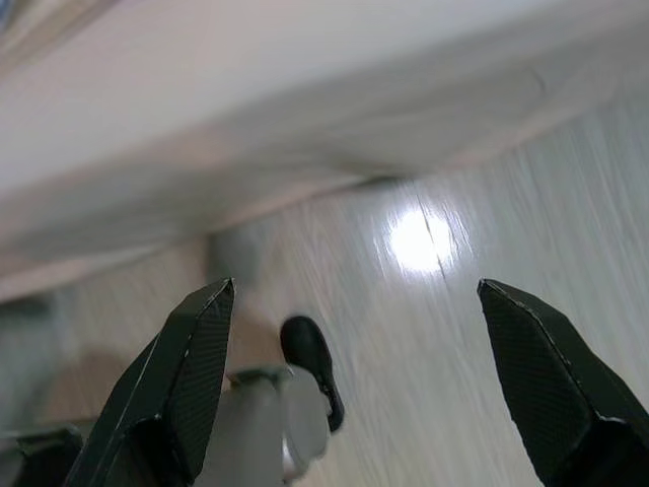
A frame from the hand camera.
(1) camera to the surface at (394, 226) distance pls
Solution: 62.9 cm, roughly.
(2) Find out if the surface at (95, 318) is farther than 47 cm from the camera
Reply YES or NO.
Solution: YES
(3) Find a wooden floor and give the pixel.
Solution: (425, 335)
